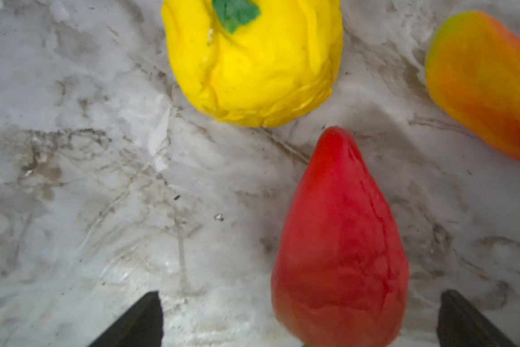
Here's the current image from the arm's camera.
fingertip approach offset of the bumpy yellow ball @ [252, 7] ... 0.029 m
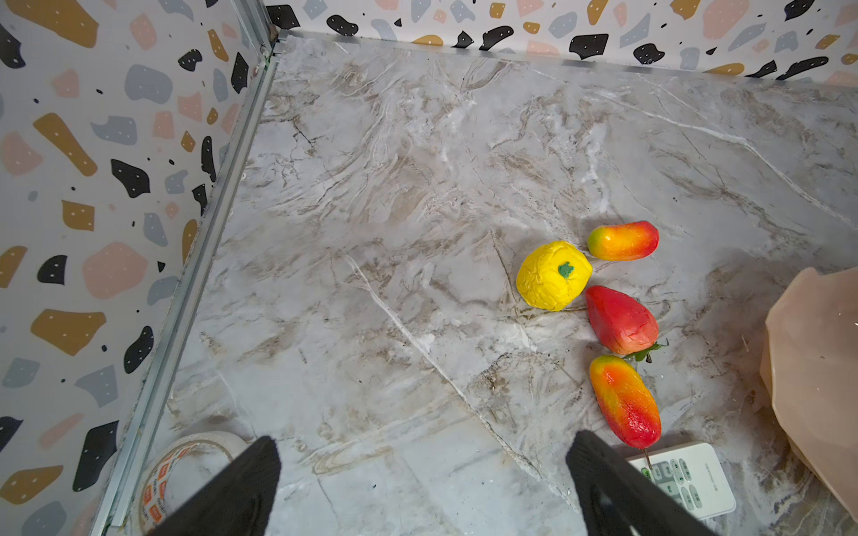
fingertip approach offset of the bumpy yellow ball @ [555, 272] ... 0.200 m
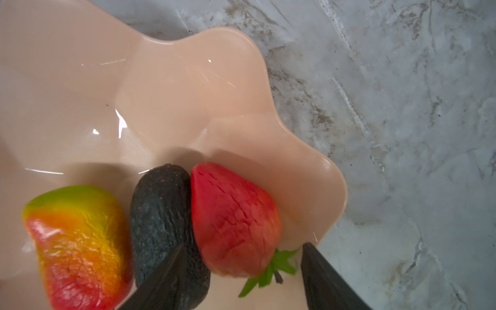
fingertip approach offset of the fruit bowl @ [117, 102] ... 0.061 m
